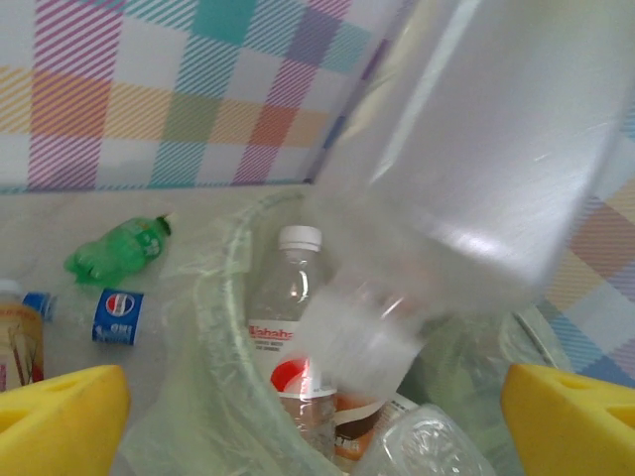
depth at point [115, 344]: 17.1 in
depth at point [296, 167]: 35.3 in
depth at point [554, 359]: 11.6 in
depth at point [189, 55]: 21.7 in
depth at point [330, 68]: 29.2 in
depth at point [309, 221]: 12.7 in
